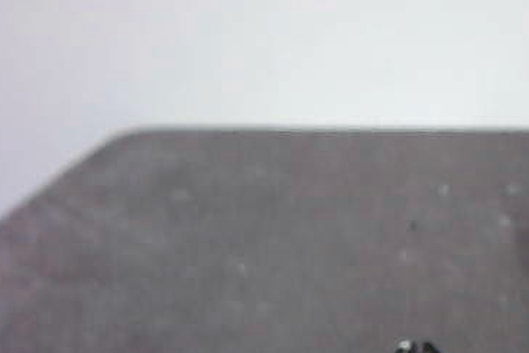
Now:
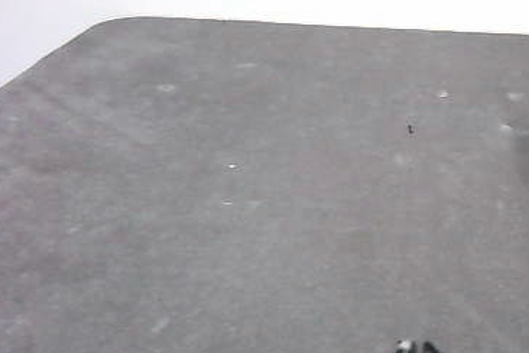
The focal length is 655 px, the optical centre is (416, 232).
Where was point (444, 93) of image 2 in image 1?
[445, 189]
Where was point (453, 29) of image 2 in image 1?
[452, 127]
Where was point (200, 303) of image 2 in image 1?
out of view
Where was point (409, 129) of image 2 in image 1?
[413, 226]
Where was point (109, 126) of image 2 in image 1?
[126, 235]
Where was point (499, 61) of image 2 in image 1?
[497, 156]
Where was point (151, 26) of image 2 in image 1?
[166, 137]
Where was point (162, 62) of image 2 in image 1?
[177, 171]
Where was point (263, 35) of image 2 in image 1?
[272, 140]
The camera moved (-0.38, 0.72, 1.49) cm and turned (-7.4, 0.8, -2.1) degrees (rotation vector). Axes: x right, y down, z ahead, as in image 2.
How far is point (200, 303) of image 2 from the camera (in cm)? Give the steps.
In image 1: out of view, so can't triangulate
Depth by eye ≈ 32.6 cm
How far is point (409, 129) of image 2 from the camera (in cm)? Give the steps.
In image 1: (413, 226)
Lens distortion: small
Without the rotation = (413, 226) rotated by (7.4, -0.8, 2.1) degrees = (406, 141)
Parallax in y = 141 - 129 = 12 px
Pixels from centre = 141 - 232 = -91 px
Depth = (focal length * move down - pixels from centre * move ahead) / parallax = (655 * 0.72 - (-91) * 1.49) / 12 = (471.6 - (-135.59)) / 12 = 607.19 / 12 = 50.6 cm
